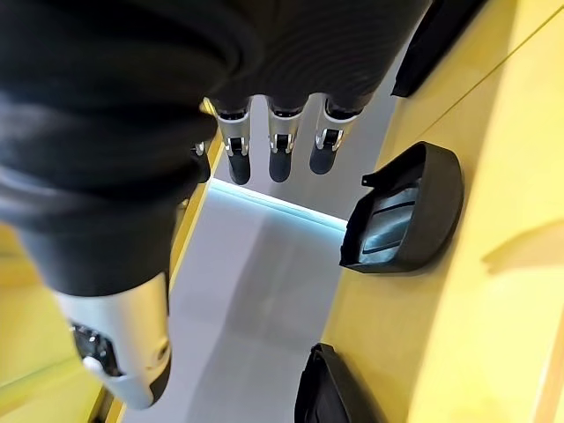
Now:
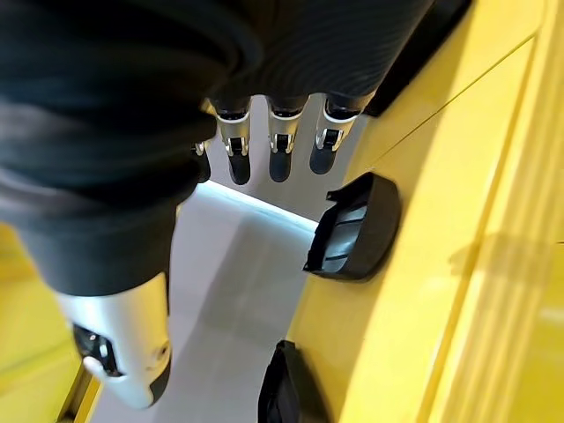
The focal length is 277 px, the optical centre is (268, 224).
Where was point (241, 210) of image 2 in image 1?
[262, 209]
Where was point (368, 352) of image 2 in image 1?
[436, 357]
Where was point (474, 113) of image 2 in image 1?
[549, 59]
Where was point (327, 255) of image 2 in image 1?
[364, 248]
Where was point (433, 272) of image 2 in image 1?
[523, 251]
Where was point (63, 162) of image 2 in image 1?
on the gripper
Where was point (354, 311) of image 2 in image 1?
[408, 308]
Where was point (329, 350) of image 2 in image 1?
[378, 355]
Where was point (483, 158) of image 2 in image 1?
out of view
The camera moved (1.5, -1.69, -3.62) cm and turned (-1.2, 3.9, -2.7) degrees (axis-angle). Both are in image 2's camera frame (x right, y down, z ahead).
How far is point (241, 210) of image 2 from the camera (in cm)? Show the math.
In image 1: (262, 209)
Lens distortion: small
Corrected for the turn = (262, 209) rotated by (1.2, -3.9, 2.7) degrees = (244, 202)
Parallax in y = 202 - 210 = -8 px, too small to triangulate
Estimated depth ≈ 86.7 cm
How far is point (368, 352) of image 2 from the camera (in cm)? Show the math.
In image 1: (436, 357)
Lens distortion: small
Corrected for the turn = (436, 357) rotated by (1.2, -3.9, 2.7) degrees = (404, 352)
Parallax in x = 404 - 368 = 36 px
Pixels from centre = 404 - 268 = 136 px
Depth = (focal length × move right - pixels from centre × move ahead) / parallax = (277 × 1.5 - 136 × (-3.62)) / 36 = (415.5 - (-492.32)) / 36 = 907.82 / 36 = 25.2 cm
